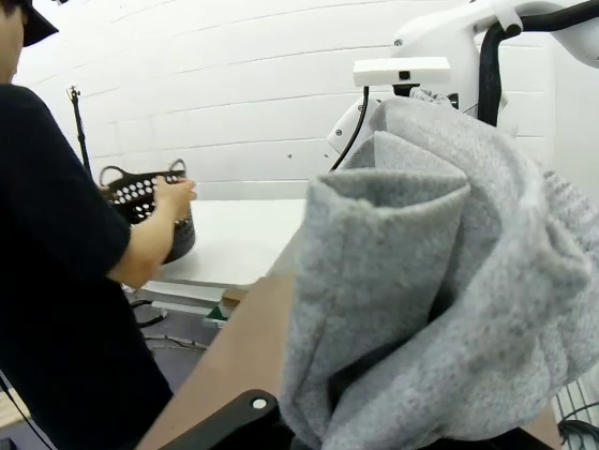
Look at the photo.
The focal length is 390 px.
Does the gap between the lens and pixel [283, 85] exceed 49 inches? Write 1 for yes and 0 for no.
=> 1
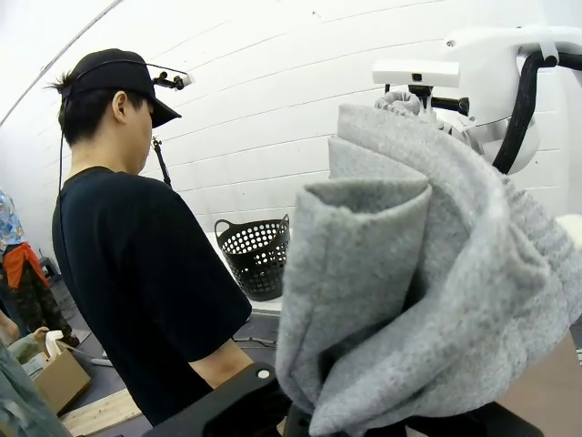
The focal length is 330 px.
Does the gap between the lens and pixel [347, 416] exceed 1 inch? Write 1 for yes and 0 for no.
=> 1
